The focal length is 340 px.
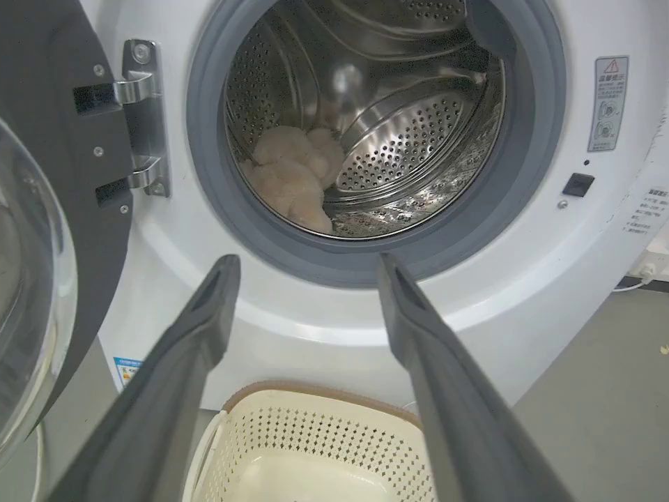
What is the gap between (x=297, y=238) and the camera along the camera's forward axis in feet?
1.452

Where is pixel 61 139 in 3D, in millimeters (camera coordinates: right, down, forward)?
(-183, -74, 208)

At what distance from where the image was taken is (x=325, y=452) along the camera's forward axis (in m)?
0.528

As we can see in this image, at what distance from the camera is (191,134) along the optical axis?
0.300m

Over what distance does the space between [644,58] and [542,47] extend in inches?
3.39

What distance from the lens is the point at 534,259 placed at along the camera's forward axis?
386 millimetres

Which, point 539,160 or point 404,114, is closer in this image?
point 539,160

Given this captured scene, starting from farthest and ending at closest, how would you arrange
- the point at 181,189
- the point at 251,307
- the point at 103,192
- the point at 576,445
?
1. the point at 576,445
2. the point at 251,307
3. the point at 181,189
4. the point at 103,192

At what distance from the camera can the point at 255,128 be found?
56.0 centimetres

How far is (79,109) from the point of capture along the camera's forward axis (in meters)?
0.221

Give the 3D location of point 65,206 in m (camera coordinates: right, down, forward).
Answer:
(-0.194, -0.032, 0.226)

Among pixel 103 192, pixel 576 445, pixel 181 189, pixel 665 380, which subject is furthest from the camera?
pixel 665 380

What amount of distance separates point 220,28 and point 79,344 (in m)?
0.294

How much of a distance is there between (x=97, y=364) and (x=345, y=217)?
537mm

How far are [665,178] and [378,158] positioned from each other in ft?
1.489

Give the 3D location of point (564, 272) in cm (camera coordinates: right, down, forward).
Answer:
(24.1, 2.3, 37.2)

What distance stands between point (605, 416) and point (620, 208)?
598mm

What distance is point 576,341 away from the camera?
0.869m

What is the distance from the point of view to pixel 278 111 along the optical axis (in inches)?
23.33

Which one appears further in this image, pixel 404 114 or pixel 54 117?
pixel 404 114

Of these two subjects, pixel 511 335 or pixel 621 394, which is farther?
pixel 621 394

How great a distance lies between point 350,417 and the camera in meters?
0.487

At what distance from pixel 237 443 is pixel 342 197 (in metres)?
0.490
